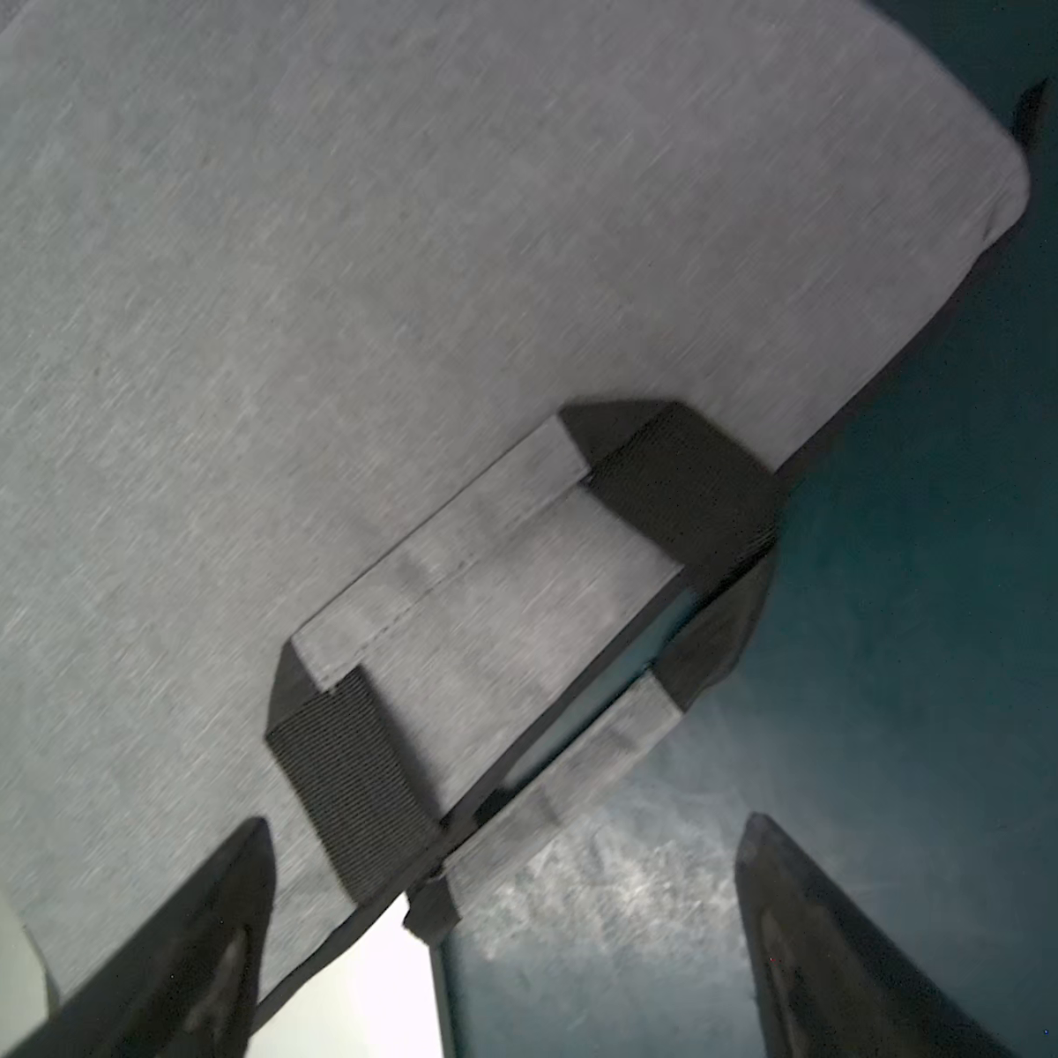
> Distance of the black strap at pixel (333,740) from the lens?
7.2 in
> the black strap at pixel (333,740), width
1.4 in
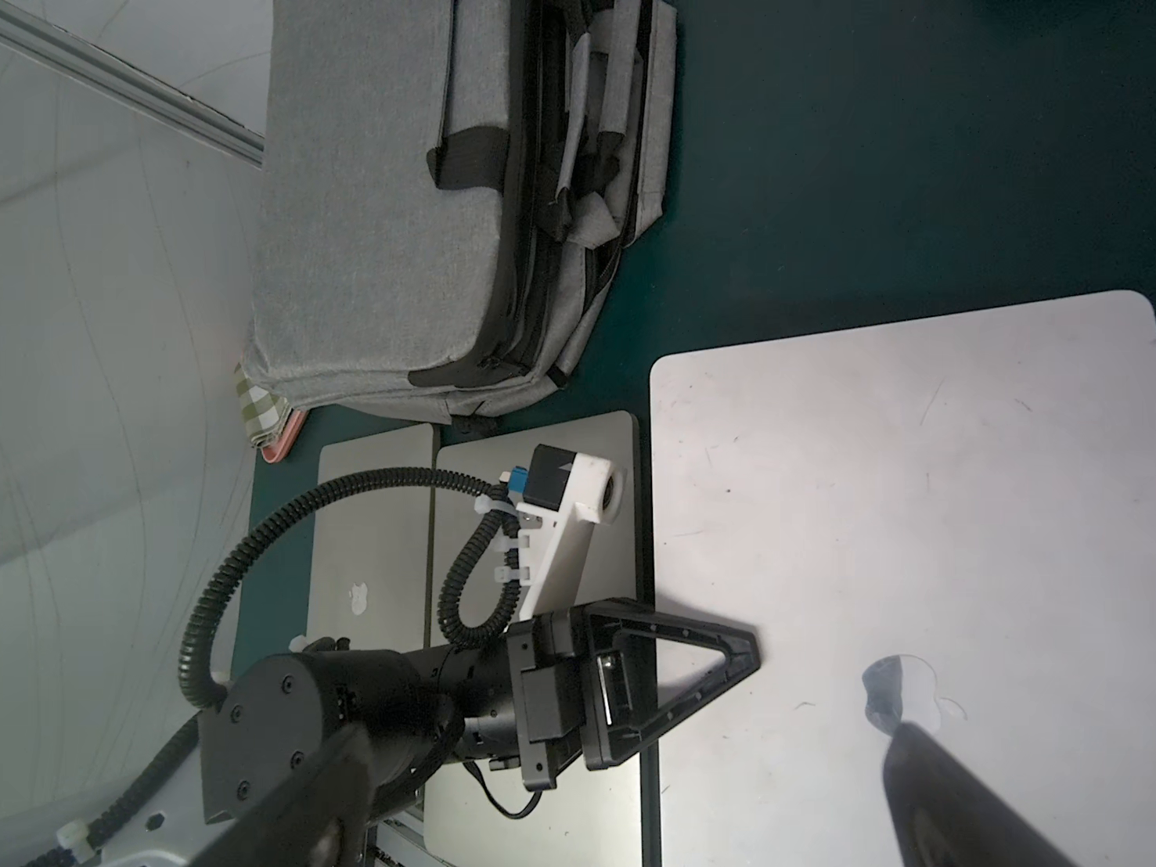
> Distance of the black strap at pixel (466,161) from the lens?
13.8 in
